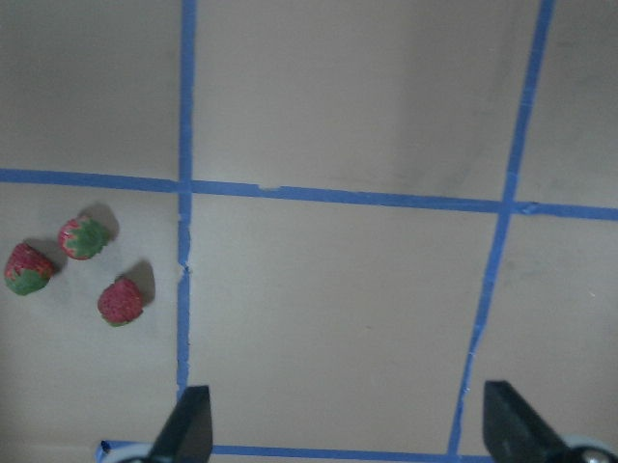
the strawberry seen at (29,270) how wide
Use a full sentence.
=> The true width of the strawberry seen at (29,270) is 3.0 cm.
